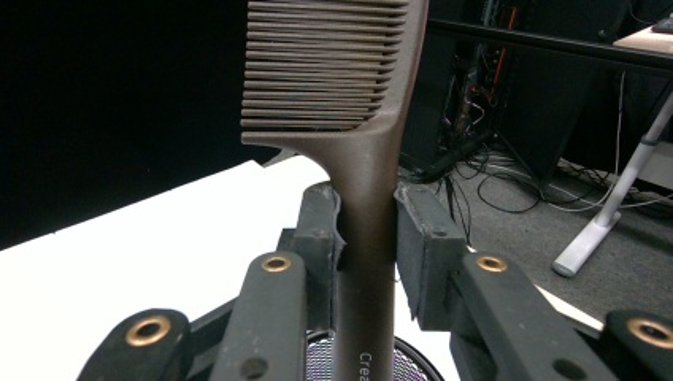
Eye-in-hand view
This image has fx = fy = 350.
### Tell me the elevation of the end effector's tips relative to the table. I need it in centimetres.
18.7

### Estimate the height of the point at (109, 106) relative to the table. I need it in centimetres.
6.2

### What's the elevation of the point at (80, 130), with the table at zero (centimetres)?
3.7

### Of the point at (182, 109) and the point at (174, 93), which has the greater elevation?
point at (174, 93)

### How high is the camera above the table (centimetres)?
25.7

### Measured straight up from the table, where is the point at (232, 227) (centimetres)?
0.0

